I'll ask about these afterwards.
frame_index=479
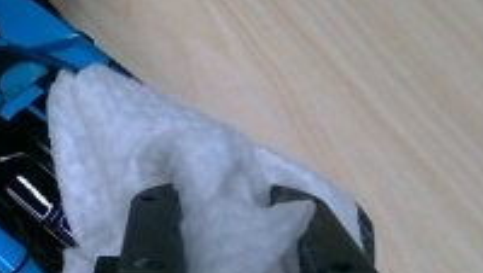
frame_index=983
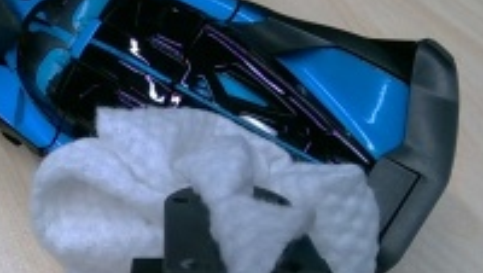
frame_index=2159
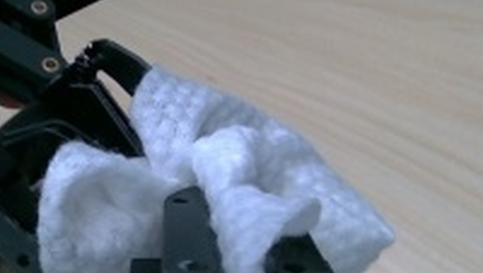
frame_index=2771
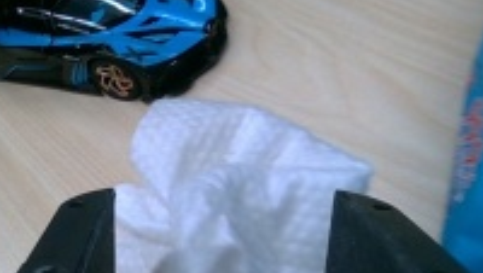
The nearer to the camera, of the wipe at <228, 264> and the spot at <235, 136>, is the wipe at <228, 264>.
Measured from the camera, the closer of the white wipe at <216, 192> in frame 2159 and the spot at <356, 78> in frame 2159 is the white wipe at <216, 192> in frame 2159.
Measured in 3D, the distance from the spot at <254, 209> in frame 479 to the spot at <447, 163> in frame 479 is 4in.
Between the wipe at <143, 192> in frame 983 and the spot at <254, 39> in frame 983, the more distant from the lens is the spot at <254, 39> in frame 983.
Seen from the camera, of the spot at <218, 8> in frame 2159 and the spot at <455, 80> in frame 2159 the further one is the spot at <218, 8> in frame 2159.
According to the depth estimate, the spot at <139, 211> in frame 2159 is 4in from the camera.
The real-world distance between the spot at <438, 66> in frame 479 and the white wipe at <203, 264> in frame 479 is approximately 6in.
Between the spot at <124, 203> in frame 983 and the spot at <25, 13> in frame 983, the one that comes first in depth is the spot at <124, 203> in frame 983.
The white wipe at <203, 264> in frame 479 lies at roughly 3in from the camera.
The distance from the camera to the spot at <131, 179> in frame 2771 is 7in.
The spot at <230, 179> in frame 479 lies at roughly 4in from the camera.
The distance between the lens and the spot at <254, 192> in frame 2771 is 5in.
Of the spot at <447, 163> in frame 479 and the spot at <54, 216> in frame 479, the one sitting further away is the spot at <447, 163> in frame 479.
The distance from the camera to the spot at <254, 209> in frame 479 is 4in.
